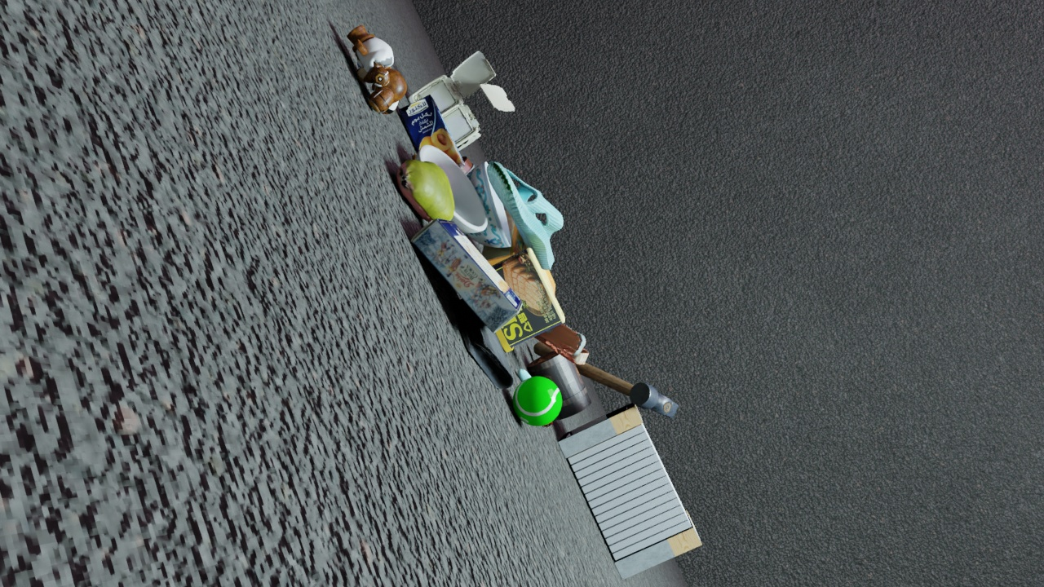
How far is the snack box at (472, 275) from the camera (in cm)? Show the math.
Endpoints: (426, 225), (509, 320)
Real span ~ 15.6 cm
Span in the image = sqrt((509 - 426)**2 + (320 - 225)**2) = 126 px
Focal length ~ 750 px
Distance = focal length * real span / span in the image = 750 * 15.6 / 126 = 92.9 cm
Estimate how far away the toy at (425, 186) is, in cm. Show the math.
Endpoints: (425, 161), (425, 220)
Real span ~ 7.6 cm
Span in the image = 220 - 161 = 59 px
Distance = focal length * real span / span in the image = 750 * 7.6 / 59 = 96.6 cm
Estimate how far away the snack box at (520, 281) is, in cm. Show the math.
Endpoints: (507, 213), (544, 334)
Real span ~ 23.0 cm
Span in the image = sqrt((544 - 507)**2 + (334 - 213)**2) = 127 px
Distance = focal length * real span / span in the image = 750 * 23.0 / 127 = 135.8 cm
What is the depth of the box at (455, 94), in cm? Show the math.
Endpoints: (411, 102), (482, 53)
Real span ~ 17.0 cm
Span in the image = sqrt((482 - 411)**2 + (102 - 53)**2) = 86 px
Distance = focal length * real span / span in the image = 750 * 17.0 / 86 = 148.3 cm
